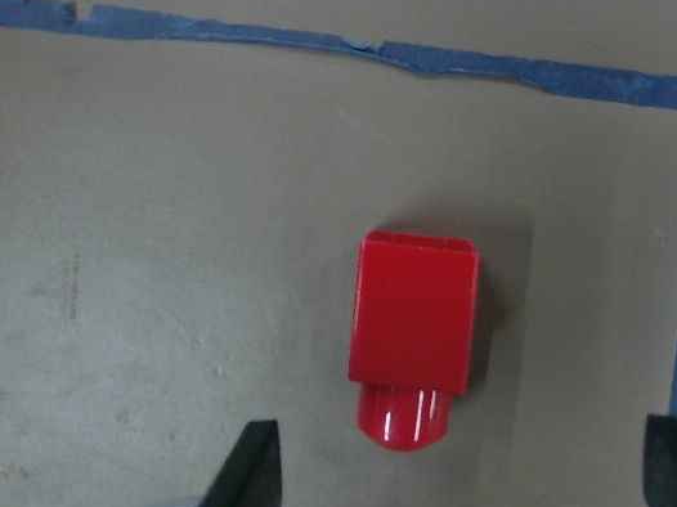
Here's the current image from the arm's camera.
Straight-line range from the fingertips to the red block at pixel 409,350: 0.03 metres.
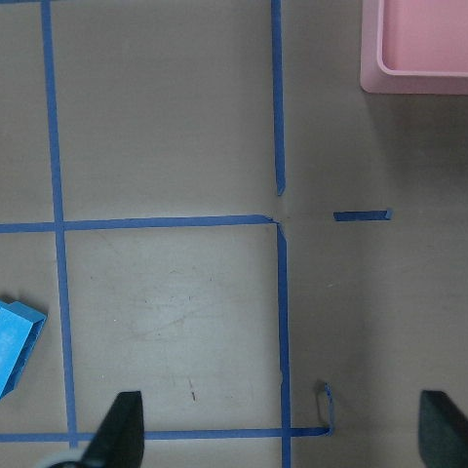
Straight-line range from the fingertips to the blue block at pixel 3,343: 0.41 metres.
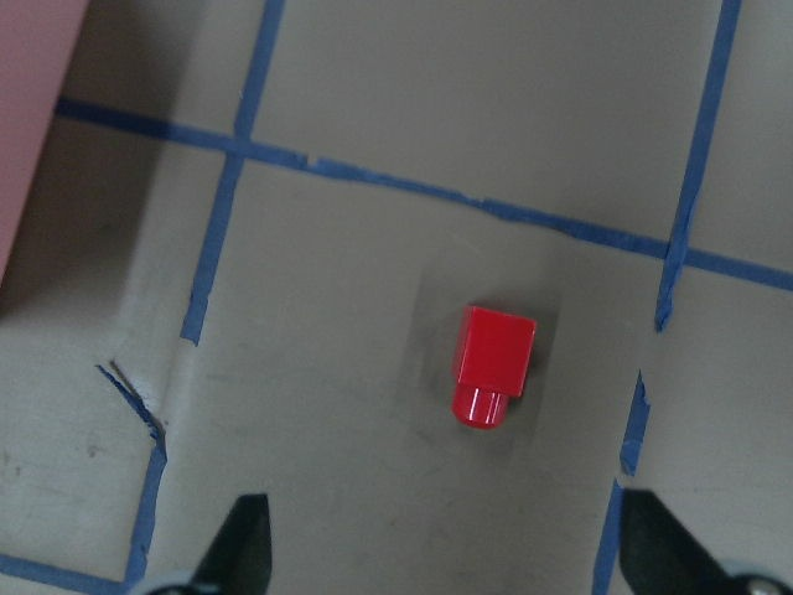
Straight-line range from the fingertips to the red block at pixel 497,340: 0.11 metres.
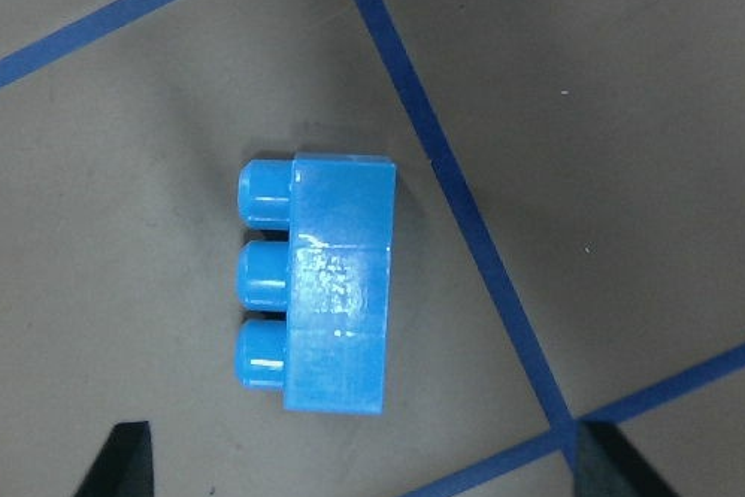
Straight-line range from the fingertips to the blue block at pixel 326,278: 0.10 metres.
